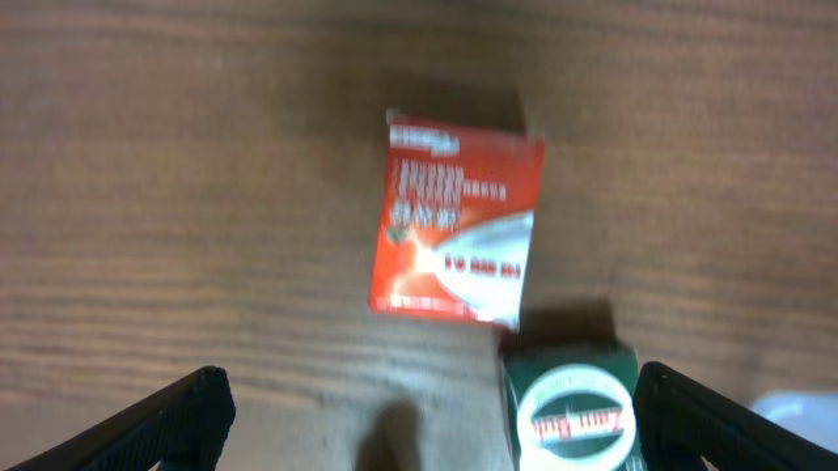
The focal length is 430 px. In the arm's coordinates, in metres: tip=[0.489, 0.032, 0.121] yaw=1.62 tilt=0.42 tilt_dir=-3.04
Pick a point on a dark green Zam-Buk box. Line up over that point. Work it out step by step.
Dark green Zam-Buk box: pixel (568, 387)
Going straight down, the gripper lands at: (424, 303)
Offset right in the picture ≈ 0.068 m
Offset up in the picture ≈ -0.040 m
Picture right, in the arm's axes = (cos(yaw), sin(yaw)) = (cos(1.62), sin(1.62)) = (-0.049, 0.999)
Picture up, in the arm's axes = (-sin(yaw), cos(yaw)) = (-0.999, -0.049)
Move = offset right * picture right + offset up * picture up = 0.068 * (-0.049, 0.999) + (-0.040) * (-0.999, -0.049) = (0.037, 0.070) m
Target = tip + move = (0.489, 0.032) + (0.037, 0.070) = (0.526, 0.102) m
Length of the move = sqrt(0.037^2 + 0.070^2) = 0.079 m
Lined up to begin with (within 0.02 m)? 0.079 >= 0.02, so no
